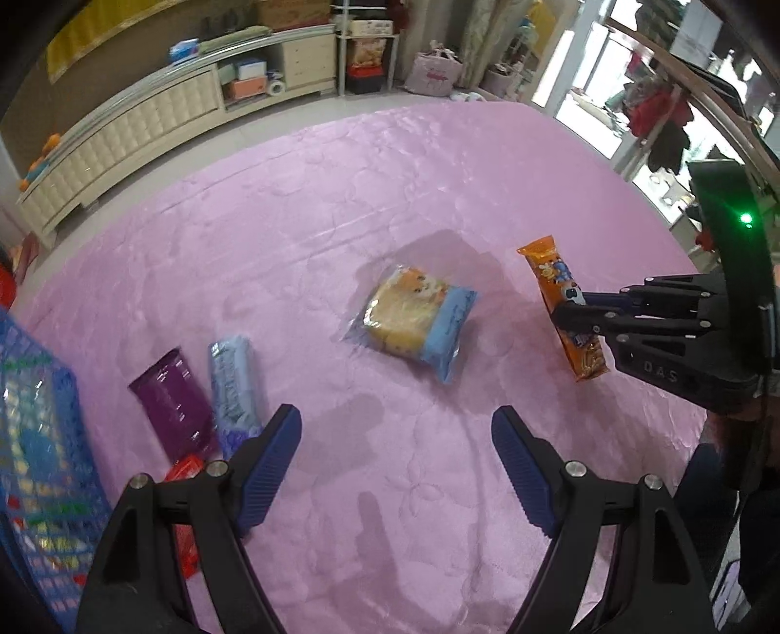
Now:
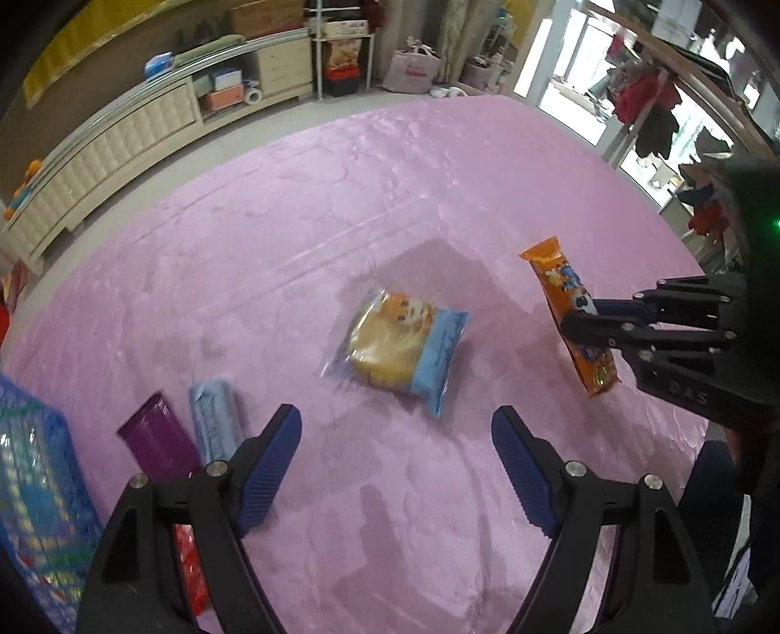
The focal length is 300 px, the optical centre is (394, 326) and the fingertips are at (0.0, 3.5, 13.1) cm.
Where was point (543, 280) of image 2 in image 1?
[537, 273]
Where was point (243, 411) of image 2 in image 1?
[261, 368]
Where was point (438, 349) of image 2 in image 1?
[449, 320]
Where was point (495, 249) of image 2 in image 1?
[506, 241]
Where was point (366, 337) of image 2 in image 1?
[383, 307]
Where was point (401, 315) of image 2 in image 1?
[418, 288]
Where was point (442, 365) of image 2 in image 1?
[452, 335]
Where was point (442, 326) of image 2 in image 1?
[454, 301]
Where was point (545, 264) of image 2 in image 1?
[539, 259]
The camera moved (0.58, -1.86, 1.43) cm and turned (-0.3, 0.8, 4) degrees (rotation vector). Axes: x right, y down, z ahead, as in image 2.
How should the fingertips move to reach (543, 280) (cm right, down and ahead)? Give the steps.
In image 1: (537, 273)
Lens distortion: too large to triangulate
Depth by eye ≈ 15.7 cm
Right of the camera ≈ 8.6 cm
Down from the camera ≈ -2.7 cm
From the fingertips = (right, down, depth) − fingertips = (8.6, -2.7, 15.7) − (0.0, 3.5, 13.1) = (8.6, -6.2, 2.6) cm
Between the fingers? no
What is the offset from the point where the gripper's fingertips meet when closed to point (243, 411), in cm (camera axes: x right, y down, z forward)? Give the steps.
In image 1: (261, 368)
Lens distortion: too large to triangulate
Depth by eye ≈ 16.0 cm
Right of the camera ≈ -9.2 cm
Down from the camera ≈ 5.2 cm
From the fingertips = (right, down, depth) − fingertips = (-9.2, 5.2, 16.0) − (0.0, 3.5, 13.1) = (-9.2, 1.7, 2.9) cm
Between the fingers? no
